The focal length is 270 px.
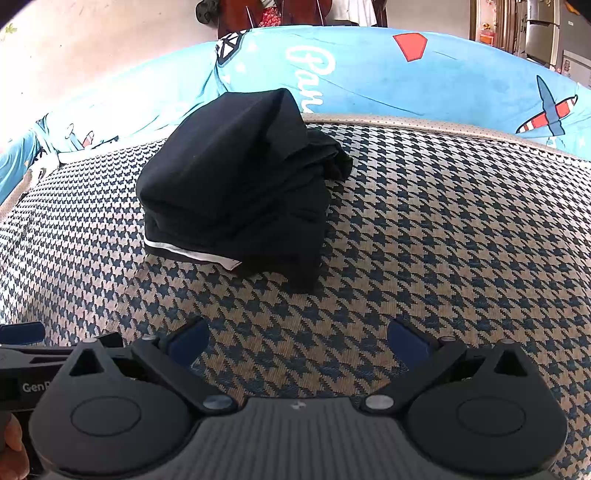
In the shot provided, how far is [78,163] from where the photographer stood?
1.747 ft

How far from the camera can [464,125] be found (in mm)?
383

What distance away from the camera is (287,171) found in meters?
0.225

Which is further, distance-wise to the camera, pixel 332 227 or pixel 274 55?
pixel 274 55

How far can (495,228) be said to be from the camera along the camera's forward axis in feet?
0.819

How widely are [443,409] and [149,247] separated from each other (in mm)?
315

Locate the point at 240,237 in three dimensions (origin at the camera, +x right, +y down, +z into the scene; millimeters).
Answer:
(-49, -16, 230)

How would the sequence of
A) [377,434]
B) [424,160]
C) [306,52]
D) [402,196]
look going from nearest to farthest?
[377,434] < [402,196] < [424,160] < [306,52]

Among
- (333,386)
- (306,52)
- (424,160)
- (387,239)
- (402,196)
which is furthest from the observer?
(306,52)

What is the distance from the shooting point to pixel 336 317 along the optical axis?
21.5 centimetres

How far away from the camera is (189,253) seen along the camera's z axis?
266 mm

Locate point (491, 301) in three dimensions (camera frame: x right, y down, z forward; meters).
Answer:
(0.173, 0.040, 0.199)

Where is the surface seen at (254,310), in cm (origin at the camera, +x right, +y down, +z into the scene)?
(-3.7, 4.6, 22.8)

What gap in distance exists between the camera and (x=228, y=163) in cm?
19.9

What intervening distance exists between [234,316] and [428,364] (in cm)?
18.4

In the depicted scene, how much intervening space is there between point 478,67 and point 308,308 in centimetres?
50.2

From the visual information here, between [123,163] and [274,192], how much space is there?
0.434 m

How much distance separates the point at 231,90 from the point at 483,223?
0.471m

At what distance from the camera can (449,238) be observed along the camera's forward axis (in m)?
0.250

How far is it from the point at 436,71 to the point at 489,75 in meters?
0.109

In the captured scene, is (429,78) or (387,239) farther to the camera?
(429,78)

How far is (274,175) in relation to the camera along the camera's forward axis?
219mm
